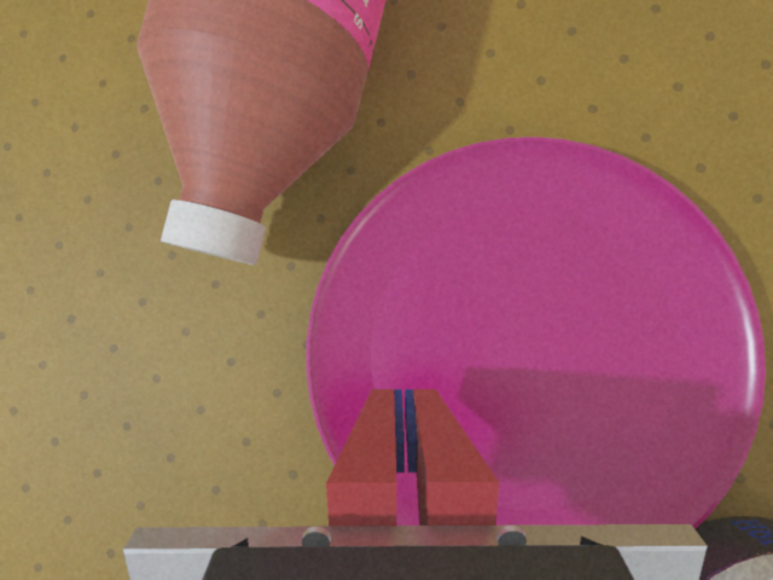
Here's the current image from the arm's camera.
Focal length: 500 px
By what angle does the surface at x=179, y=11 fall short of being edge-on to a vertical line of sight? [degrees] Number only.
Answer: 76
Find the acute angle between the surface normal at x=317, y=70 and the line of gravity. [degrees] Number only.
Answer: 51
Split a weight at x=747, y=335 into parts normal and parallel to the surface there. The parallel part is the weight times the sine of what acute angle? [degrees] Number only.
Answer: 32
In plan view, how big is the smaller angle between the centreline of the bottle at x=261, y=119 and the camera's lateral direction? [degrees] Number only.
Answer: 76
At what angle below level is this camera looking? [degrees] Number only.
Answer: 83
